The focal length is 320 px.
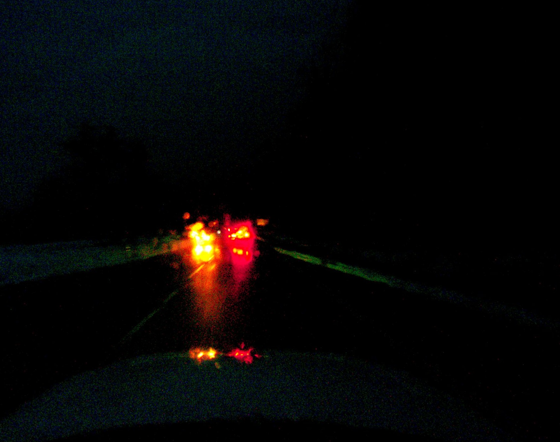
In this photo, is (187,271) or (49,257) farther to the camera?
(49,257)

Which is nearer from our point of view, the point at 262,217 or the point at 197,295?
the point at 197,295

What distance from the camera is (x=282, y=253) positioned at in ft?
63.5

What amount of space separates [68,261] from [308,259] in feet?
42.4

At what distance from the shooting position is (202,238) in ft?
126

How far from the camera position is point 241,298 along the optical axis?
7049 millimetres

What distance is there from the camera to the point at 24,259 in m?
15.2

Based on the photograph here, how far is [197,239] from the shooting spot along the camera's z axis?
38.6 m

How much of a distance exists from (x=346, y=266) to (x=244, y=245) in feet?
71.4

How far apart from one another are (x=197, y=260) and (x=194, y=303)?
33.6ft

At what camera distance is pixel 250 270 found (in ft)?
40.3

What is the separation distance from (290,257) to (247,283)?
814 centimetres

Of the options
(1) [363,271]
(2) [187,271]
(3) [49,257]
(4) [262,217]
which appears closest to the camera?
(1) [363,271]

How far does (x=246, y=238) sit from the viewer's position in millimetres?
32982

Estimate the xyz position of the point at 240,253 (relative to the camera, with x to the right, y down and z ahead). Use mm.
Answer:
(-4305, 3335, 32873)

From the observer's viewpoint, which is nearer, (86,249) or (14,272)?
(14,272)

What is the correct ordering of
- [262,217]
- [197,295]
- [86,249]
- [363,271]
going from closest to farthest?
1. [197,295]
2. [363,271]
3. [86,249]
4. [262,217]

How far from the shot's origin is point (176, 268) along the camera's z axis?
13027mm

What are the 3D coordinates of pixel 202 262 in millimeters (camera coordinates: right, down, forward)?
(-3751, 1975, 14780)

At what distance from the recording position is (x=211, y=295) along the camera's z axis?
23.9ft

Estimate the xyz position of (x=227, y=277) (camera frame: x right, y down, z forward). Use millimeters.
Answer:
(-1725, 1820, 10076)

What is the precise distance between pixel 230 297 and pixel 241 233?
85.0ft

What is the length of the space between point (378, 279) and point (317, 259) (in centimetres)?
514
